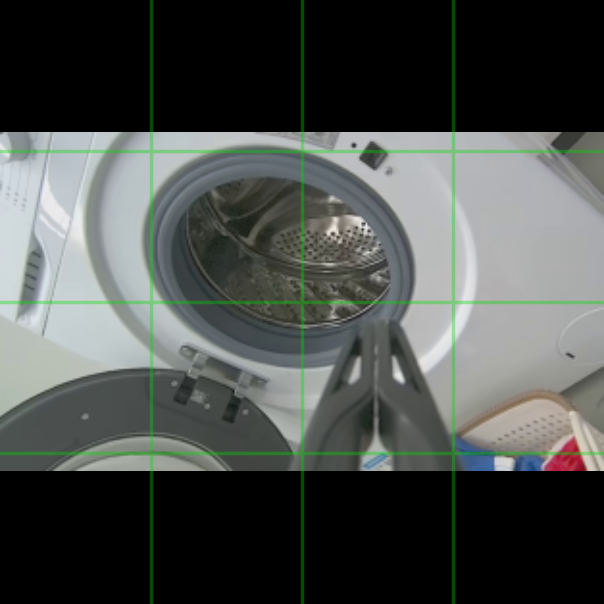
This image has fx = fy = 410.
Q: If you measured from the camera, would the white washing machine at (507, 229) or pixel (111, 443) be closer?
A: I'd say the white washing machine at (507, 229).
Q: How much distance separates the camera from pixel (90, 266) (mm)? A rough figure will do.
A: Its depth is about 561 millimetres.
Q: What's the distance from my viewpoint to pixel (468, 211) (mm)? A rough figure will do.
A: 419 millimetres, roughly.
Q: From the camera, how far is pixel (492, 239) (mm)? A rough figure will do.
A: I'd estimate 435 millimetres.
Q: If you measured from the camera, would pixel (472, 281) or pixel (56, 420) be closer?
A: It looks like pixel (472, 281) is nearer.
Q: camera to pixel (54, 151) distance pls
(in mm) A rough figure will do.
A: Roughly 471 millimetres from the viewpoint.
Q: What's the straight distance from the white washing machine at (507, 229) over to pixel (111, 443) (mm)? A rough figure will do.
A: Close to 557 millimetres.
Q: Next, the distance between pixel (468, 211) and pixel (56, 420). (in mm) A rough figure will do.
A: roughly 561 millimetres
